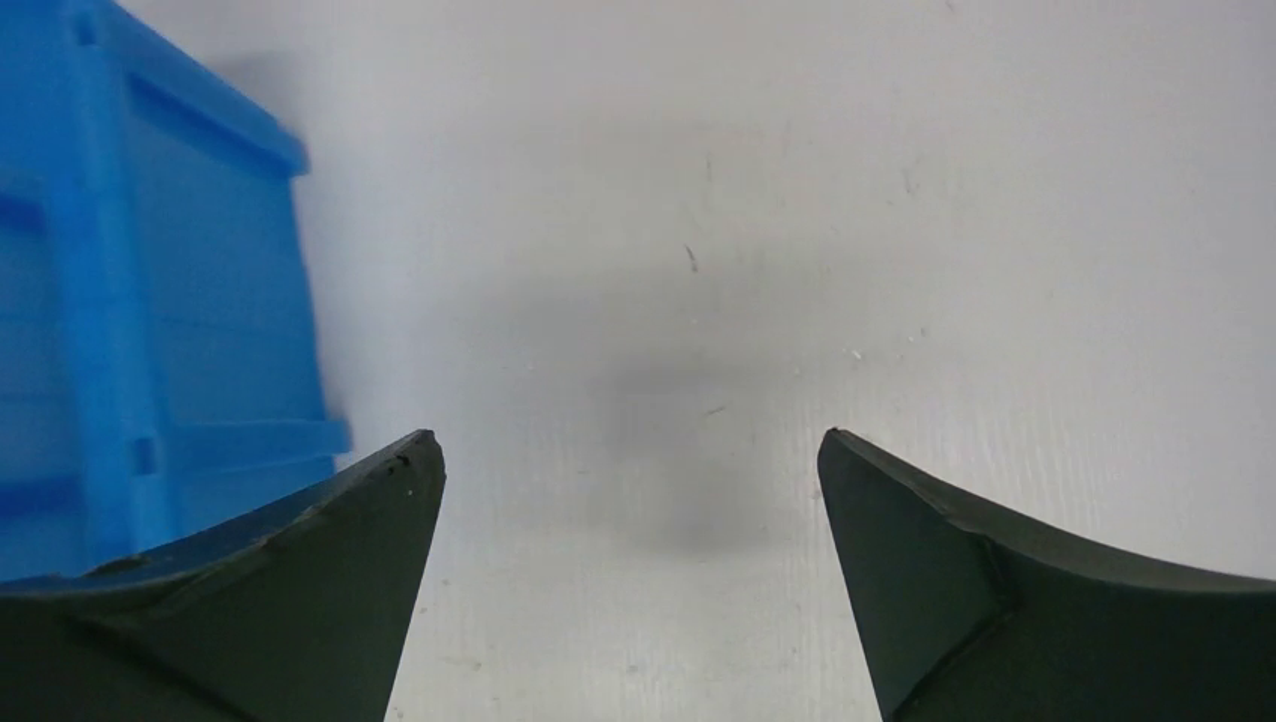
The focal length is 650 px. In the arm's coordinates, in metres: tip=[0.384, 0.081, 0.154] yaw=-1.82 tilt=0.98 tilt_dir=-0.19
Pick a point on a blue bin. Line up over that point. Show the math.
Blue bin: at (166, 424)
Spot straight below the gripper: (668, 436)
Offset right in the image ≈ -0.147 m
Offset up in the image ≈ 0.006 m
Image right, in the arm's axes = (cos(yaw), sin(yaw)) = (cos(-1.82), sin(-1.82)) = (-0.247, -0.969)
Image up, in the arm's axes = (-sin(yaw), cos(yaw)) = (0.969, -0.247)
Move = offset right × image right + offset up × image up = -0.147 × (-0.247, -0.969) + 0.006 × (0.969, -0.247) = (0.042, 0.141) m
New position = tip + move = (0.384, 0.081) + (0.042, 0.141) = (0.426, 0.222) m
Length of the move = √(0.042² + 0.141²) = 0.147 m
Lined up to begin with (within 0.02 m)? 0.147 ≥ 0.02, so no
